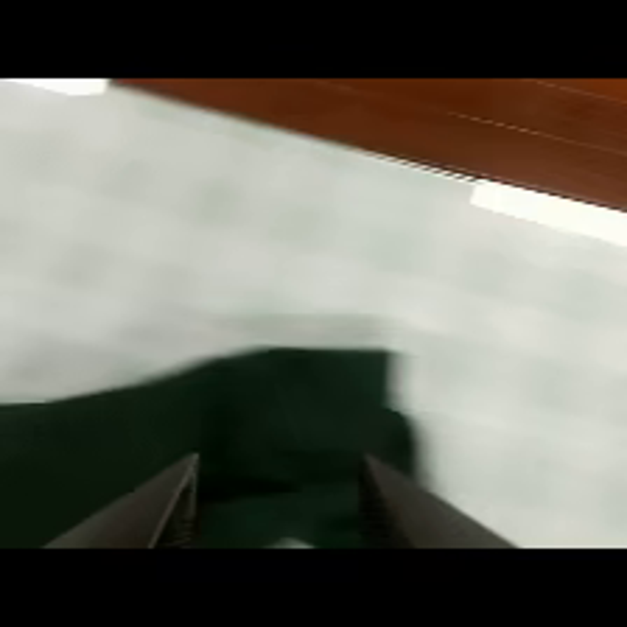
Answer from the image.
depth from camera for point 345,303
Measure in centimeters.
=> 50.2 cm
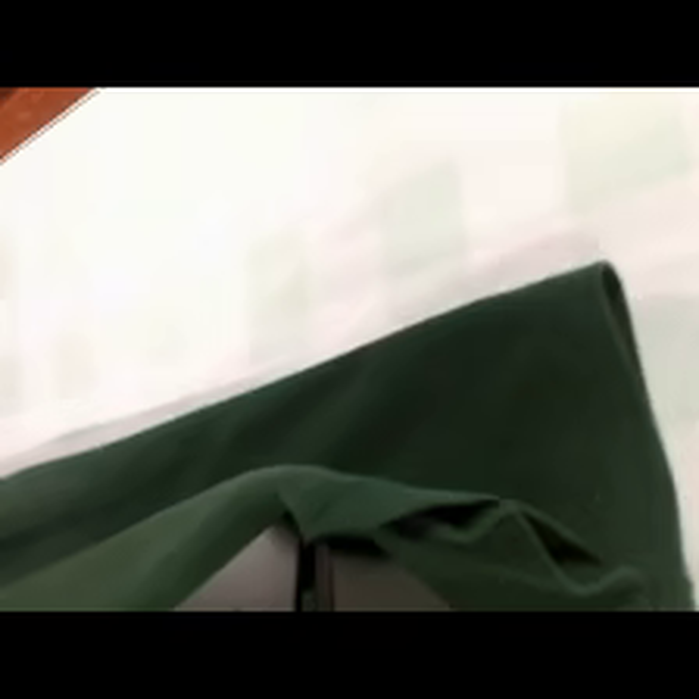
depth from camera for point 266,207
Measure in centimeters.
=> 33.5 cm
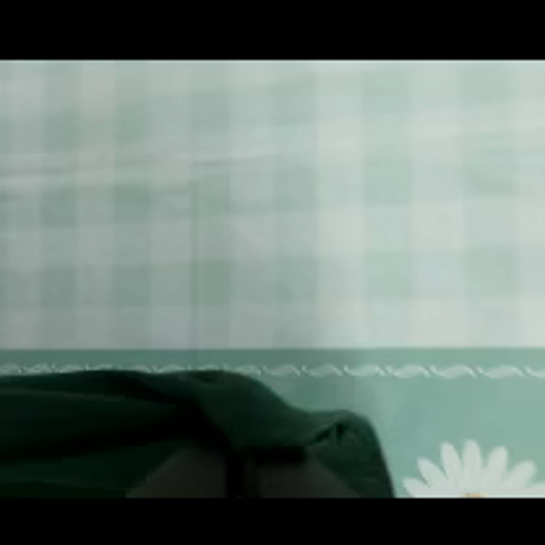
depth from camera for point 189,460
Measure in centimeters.
=> 14.8 cm
